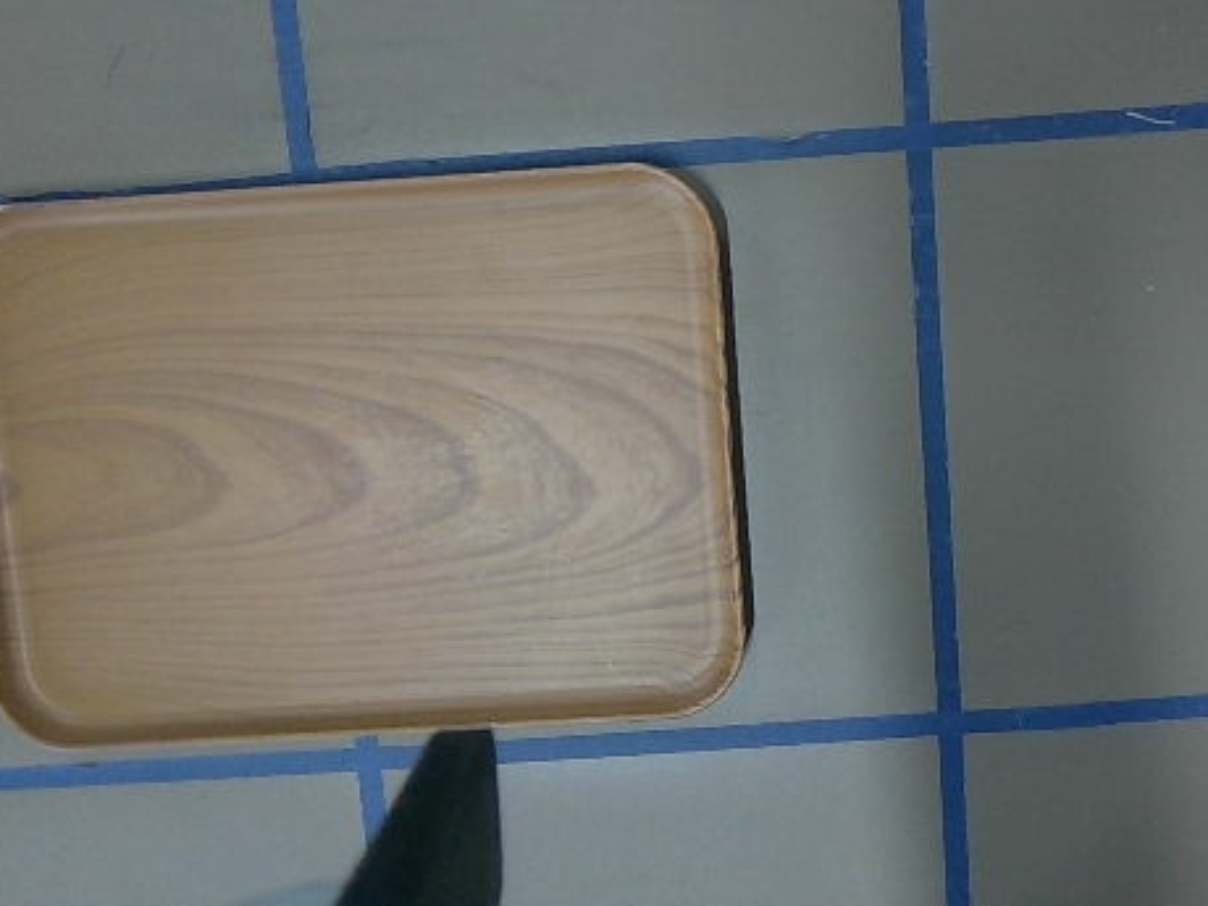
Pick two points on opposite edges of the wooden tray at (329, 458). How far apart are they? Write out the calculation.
True size ≈ 22.4 cm
Edges: (323, 187), (358, 727)
Apparent size = √((358 - 323)² + (727 - 187)²) = 541 px
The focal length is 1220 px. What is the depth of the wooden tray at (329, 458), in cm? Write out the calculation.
Depth = focal length × true size / apparent size = 1220 × 22.4 / 541 = 50.5 cm
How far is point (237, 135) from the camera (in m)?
0.48
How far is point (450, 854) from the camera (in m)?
0.13
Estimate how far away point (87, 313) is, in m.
0.49
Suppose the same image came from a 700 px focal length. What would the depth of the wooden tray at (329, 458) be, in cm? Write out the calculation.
Depth = focal length × true size / apparent size = 700 × 22.4 / 541 = 29.0 cm
